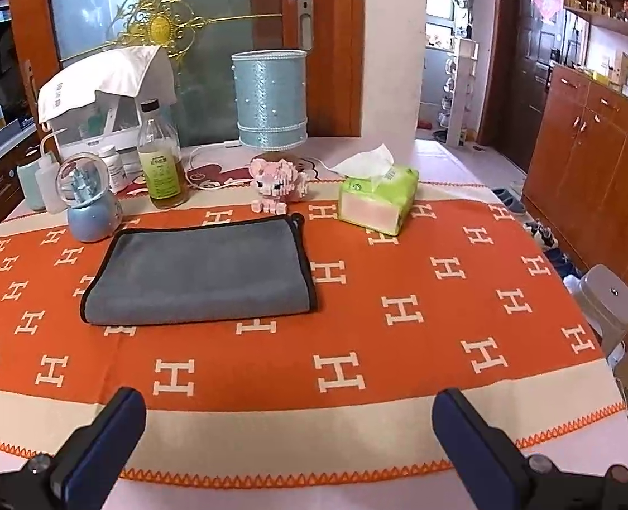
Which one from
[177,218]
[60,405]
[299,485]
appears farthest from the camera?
[177,218]

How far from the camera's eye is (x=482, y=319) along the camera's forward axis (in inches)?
15.40

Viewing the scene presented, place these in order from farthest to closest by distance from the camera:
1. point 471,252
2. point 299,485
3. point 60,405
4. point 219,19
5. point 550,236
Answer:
point 550,236
point 219,19
point 471,252
point 60,405
point 299,485

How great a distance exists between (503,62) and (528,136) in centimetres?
77.2

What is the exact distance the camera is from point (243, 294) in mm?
388

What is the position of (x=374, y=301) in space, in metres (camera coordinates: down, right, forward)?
(0.056, 0.075, 0.414)

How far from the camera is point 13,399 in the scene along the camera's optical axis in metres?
0.267

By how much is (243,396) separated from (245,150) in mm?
621

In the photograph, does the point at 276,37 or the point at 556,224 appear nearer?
the point at 276,37

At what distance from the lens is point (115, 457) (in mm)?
76

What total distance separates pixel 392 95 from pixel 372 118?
83mm

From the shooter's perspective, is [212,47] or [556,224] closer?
[212,47]

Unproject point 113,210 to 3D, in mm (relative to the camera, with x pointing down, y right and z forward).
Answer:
(-84, -338, 505)

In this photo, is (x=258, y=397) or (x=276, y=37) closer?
(x=258, y=397)

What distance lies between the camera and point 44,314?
0.375 meters

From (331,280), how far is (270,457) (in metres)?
0.239

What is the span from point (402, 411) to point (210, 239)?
0.354 metres

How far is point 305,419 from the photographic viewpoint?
0.964ft

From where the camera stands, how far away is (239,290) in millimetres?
399

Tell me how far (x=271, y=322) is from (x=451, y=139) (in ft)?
10.191

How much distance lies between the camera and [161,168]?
52.3 centimetres

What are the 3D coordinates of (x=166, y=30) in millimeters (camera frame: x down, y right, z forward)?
(-565, -344, 648)

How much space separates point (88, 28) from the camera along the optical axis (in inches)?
23.52
